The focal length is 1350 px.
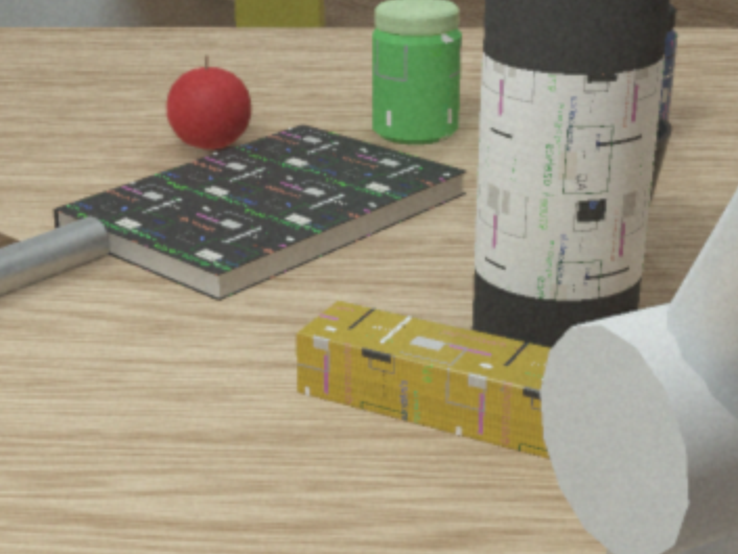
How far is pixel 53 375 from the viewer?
69.6 cm

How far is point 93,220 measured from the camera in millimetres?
821

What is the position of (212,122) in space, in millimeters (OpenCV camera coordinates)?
(-114, -112, 988)

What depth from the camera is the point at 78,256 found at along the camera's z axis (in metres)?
0.806

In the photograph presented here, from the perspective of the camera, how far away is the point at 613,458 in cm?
35.7

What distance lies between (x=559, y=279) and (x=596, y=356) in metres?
0.328

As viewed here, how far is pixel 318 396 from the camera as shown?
2.205 ft

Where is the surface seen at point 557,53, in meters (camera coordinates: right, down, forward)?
(0.087, -0.103, 0.636)

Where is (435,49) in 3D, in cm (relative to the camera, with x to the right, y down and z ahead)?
(4.8, -16.5, 99.4)

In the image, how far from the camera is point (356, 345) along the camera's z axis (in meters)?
0.650

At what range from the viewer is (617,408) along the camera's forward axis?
35.1 centimetres

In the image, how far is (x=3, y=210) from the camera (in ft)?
2.982

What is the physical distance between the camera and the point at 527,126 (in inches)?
25.80
